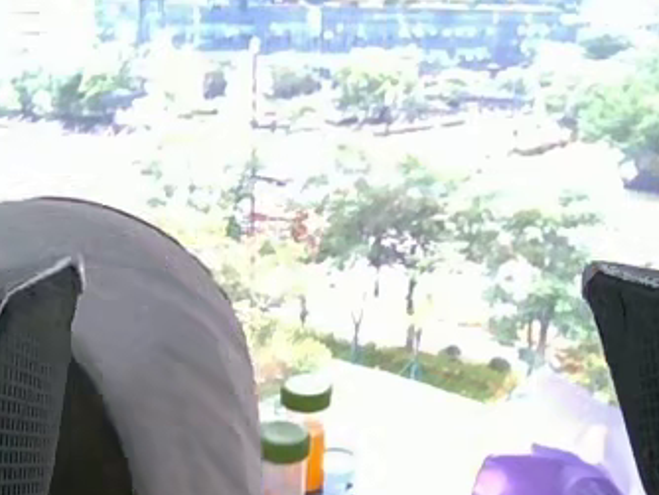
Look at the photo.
Q1. How far from the camera would you say point 192,129 is (mm)? Roughly is fine.
A1. 894

Q2. What distance is point 513,77 from the camera at (mm)? Roughly is fine.
A2. 734

Q3. How much distance lies between point 529,85 and point 512,223, point to point (mm)? Roughly is fine.
A3. 137

Q4. From where this photo was taken, how far away is point 391,10 (mm)? Roughly is fine.
A4. 758

Q5. Looking at this photo, would you say point 529,85 is nearer to the camera than point 594,308?
A5. No

Q6. What's the camera's distance to point 350,38 (mm)? Roughly is fine.
A6. 791

Q7. Along the viewing direction, how far away is point 512,223 (mm)? Roughly is fine.
A7. 784

Q8. How distant is point 391,10 from point 192,129 (mm)? Roughly is fine.
A8. 274

